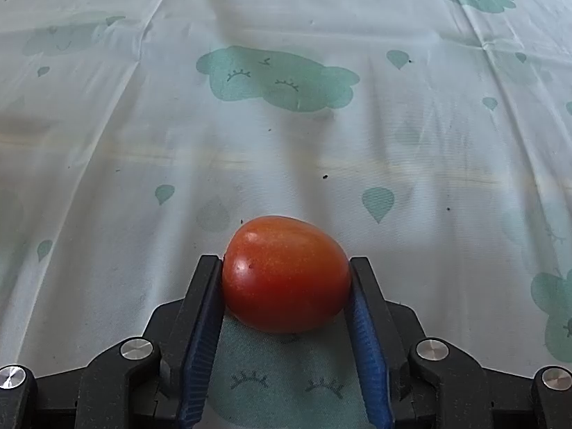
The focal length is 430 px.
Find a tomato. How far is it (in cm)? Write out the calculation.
Location: (285, 275)
Edge pixels: (222, 274), (349, 274)
Size in pixels = 349 − 222 = 127 px
Real size ≈ 3.3 cm
Depth = focal length × real size ÷ size in pixels = 430 × 3.3 ÷ 127 = 11.2 cm
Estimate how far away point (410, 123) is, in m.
0.173
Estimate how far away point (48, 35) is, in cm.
21.8
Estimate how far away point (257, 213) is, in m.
0.144
